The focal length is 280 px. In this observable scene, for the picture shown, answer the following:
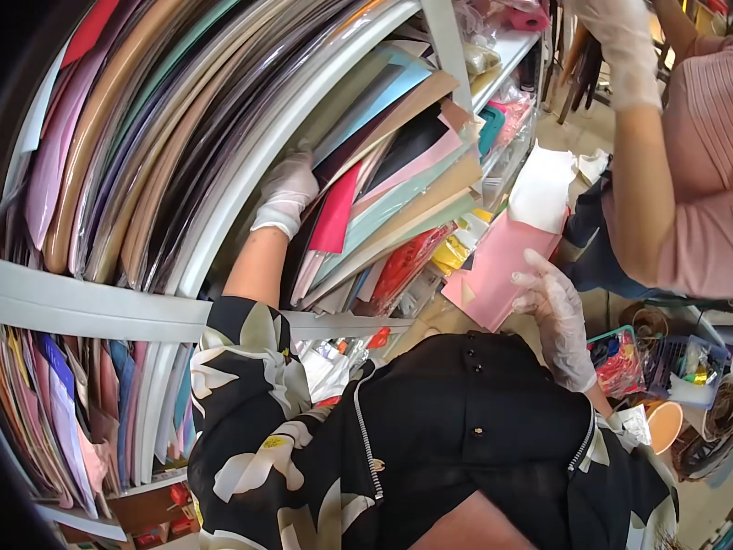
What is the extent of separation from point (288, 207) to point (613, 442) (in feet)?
1.484

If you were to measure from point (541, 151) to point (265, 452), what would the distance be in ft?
4.766

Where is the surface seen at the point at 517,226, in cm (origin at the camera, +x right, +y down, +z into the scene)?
(69.6, -22.7, 115.0)

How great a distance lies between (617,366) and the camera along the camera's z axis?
0.754 meters

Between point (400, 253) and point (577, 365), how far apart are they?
630 millimetres

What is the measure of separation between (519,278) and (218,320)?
0.378 metres

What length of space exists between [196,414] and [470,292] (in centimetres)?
119.9

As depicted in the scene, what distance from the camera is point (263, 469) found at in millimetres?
163

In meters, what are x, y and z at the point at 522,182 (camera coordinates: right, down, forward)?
(0.712, -0.434, 1.101)

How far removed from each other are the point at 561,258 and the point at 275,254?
1262 mm

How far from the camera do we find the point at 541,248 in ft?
3.485

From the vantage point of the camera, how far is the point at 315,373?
2.593 ft

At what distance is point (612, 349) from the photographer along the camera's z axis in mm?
767

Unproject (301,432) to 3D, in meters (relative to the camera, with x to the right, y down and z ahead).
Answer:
(-0.065, 0.147, 0.229)

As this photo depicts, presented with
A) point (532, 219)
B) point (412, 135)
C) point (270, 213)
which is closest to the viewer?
point (270, 213)

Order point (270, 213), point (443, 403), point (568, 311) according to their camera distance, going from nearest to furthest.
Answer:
1. point (443, 403)
2. point (568, 311)
3. point (270, 213)

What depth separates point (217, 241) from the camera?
30.9 centimetres

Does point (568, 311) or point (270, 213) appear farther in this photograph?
point (270, 213)

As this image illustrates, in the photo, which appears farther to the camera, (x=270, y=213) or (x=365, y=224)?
(x=365, y=224)

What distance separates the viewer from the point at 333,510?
5.27 inches

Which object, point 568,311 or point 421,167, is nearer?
point 568,311

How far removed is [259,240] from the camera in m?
0.332

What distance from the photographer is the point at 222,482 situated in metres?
0.148
